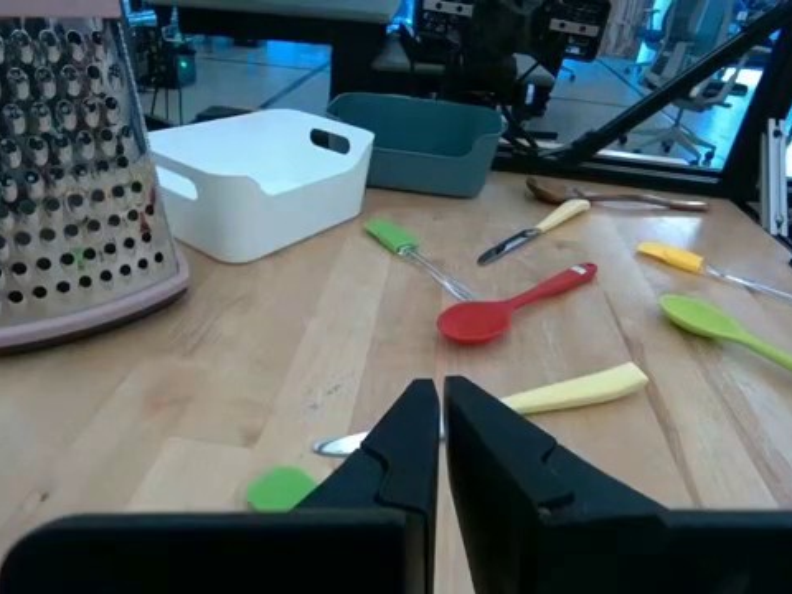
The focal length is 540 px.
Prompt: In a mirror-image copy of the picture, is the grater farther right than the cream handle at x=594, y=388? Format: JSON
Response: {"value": "yes"}

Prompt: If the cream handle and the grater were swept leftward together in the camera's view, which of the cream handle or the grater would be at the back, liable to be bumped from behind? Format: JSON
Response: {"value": "the cream handle"}

